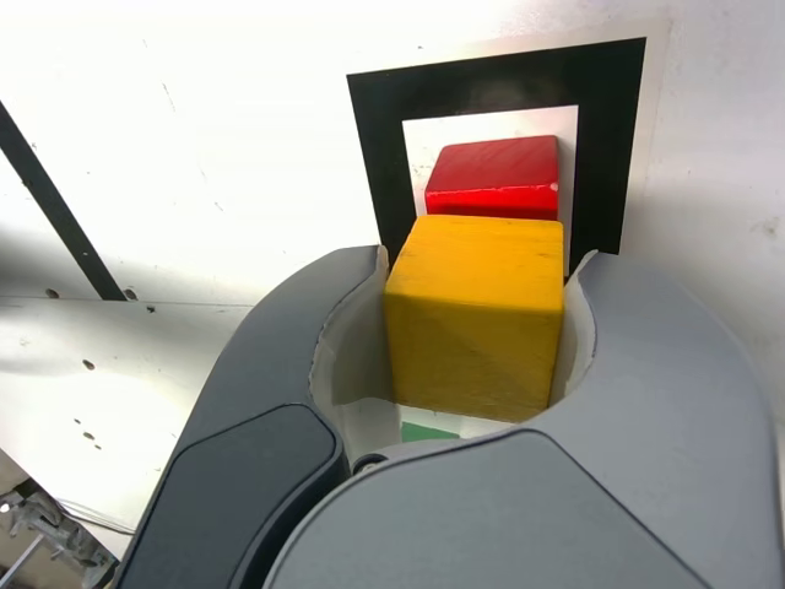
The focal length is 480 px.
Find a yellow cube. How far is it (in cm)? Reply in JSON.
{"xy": [467, 306], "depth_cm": 10.6}
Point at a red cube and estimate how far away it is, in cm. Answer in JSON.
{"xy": [505, 177], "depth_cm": 14.7}
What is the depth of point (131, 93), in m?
0.200
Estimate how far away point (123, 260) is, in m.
0.266
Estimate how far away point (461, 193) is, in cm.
14.6
